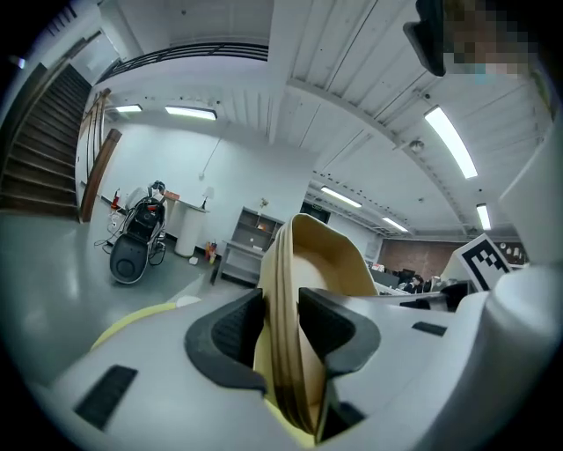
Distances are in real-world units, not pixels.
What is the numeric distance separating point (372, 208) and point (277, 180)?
2959 mm

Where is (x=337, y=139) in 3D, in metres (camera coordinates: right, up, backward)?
(0.934, 1.424, -1.887)

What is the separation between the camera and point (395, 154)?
1560mm

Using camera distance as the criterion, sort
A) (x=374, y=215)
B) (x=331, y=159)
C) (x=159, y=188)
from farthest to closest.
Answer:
(x=374, y=215) → (x=331, y=159) → (x=159, y=188)

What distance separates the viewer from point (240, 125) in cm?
222.9

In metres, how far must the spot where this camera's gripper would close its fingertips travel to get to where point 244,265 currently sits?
2.160

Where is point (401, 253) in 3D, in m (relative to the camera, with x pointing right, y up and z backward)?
(4.383, -1.023, -3.801)

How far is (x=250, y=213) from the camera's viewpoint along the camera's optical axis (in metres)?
2.167

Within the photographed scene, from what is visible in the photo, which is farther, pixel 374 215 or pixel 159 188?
pixel 374 215

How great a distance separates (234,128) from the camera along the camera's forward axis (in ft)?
7.256

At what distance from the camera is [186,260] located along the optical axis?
1557 mm

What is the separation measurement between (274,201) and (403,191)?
288.3 cm

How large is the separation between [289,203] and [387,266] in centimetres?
477.1

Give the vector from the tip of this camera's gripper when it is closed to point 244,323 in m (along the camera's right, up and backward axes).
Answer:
(-0.029, -0.003, 0.045)

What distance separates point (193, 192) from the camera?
207.7cm

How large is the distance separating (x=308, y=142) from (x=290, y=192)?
101.8 centimetres

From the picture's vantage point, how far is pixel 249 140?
2246mm

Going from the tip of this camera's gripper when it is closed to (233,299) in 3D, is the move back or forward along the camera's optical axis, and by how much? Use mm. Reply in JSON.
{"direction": "back", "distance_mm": 42}

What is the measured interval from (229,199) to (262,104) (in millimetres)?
1650

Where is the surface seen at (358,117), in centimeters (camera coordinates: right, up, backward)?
(91.3, 127.1, -117.9)

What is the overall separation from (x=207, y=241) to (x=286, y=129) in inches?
94.05

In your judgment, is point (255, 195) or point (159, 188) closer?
point (159, 188)

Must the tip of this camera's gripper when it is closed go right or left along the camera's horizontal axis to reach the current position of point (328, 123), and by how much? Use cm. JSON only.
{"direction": "right", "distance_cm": 70.4}

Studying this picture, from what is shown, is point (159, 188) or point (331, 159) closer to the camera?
point (159, 188)

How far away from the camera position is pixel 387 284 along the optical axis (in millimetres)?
1923

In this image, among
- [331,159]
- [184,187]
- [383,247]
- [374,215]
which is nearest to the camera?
[184,187]

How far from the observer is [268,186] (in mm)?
2265
